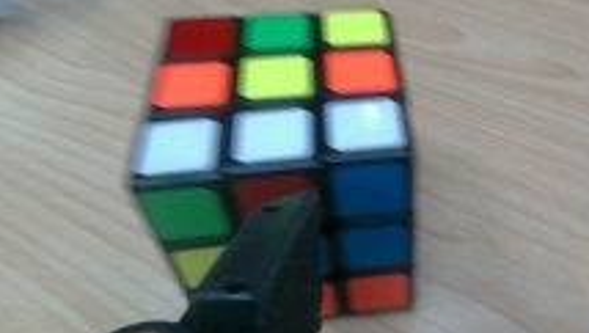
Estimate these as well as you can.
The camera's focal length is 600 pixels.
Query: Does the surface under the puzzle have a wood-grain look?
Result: Yes, it has a light wood-grain pattern.
Query: checking depth order, the spot at pixel <375, 260> or the cube @ <276, 141> nearer the camera?
Result: cube @ <276, 141>
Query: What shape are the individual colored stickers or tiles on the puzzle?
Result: They are roughly square with clipped corners.
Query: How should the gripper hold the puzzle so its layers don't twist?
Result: Grip opposite faces evenly, gently
Query: distance between the spot at pixel <433, 122> and the cube @ <276, 141>? Give it in millimeters.
Result: 103
Query: camera distance: the spot at pixel <364, 155> less than the spot at pixel <568, 6>? Write 1 for yes and 0 for no.
Result: 1
Query: Which of the spot at pixel <262, 108> or the spot at pixel <433, 122> is the shorter distance from the camera?
Result: spot at pixel <262, 108>
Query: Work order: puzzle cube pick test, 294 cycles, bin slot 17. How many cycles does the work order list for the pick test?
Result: The work order lists 294 cycles.
